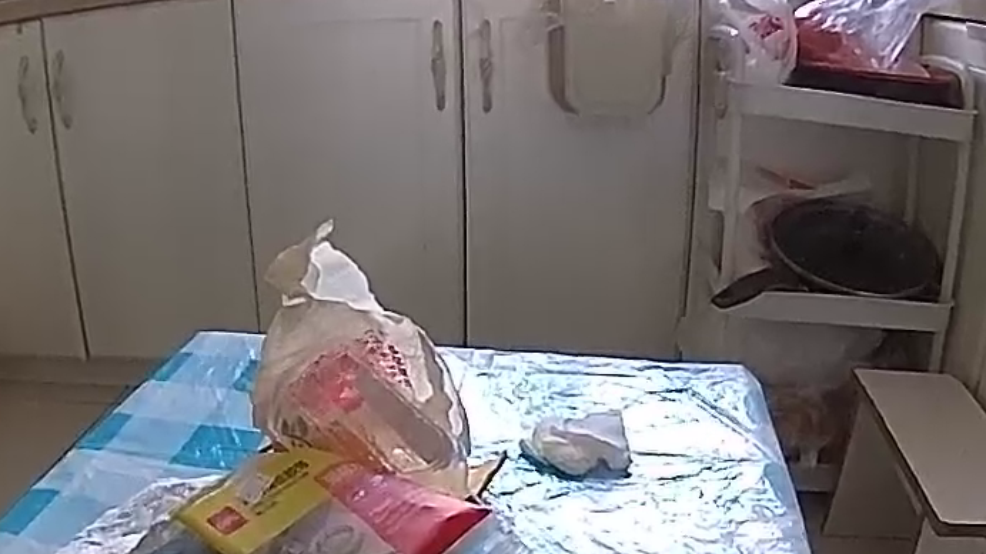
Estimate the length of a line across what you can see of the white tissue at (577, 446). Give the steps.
True span: about 7.1 cm
Opposite edges: (524, 451), (628, 443)
Span in the image = sqrt((628 - 524)^2 + (451 - 443)^2) = 104 px
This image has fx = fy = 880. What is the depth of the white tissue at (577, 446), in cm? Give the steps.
Distance from the camera = focal length * true span / span in the image = 880 * 7.1 / 104 = 60.1 cm
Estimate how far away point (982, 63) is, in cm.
89.2
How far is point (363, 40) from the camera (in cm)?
128.7
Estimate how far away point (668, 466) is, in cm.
56.4
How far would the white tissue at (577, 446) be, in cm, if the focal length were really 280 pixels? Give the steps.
Distance from the camera = focal length * true span / span in the image = 280 * 7.1 / 104 = 19.1 cm
